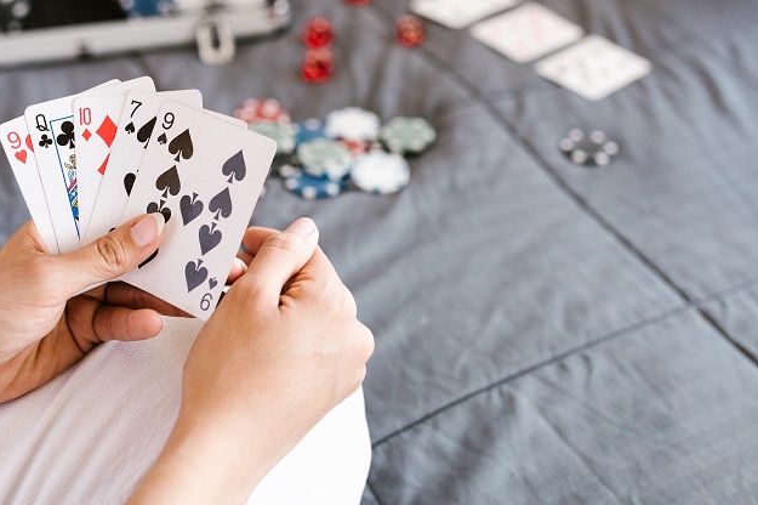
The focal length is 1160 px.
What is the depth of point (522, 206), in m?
0.686
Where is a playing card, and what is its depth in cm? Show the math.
Location: (198, 202)
Endpoints: (181, 308), (212, 114)
Size in the image = √((212 - 181)² + (308 - 114)²) = 196 px
Actual size ≈ 8.8 cm
Depth = focal length × actual size / size in the image = 1160 × 8.8 / 196 = 52.1 cm
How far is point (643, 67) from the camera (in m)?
0.809
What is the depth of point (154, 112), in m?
0.529
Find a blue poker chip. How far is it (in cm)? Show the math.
Location: (312, 183)
Endpoints: (281, 175), (345, 189)
Size in the image = √((345 - 281)² + (189 - 175)²) = 66 px
Actual size ≈ 3.9 cm
Depth = focal length × actual size / size in the image = 1160 × 3.9 / 66 = 68.5 cm
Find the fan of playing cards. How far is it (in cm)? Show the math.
Location: (143, 176)
Endpoints: (5, 123), (248, 222)
Size in the image = √((248 - 5)² + (222 - 123)²) = 262 px
Actual size ≈ 11.8 cm
Depth = focal length × actual size / size in the image = 1160 × 11.8 / 262 = 52.2 cm
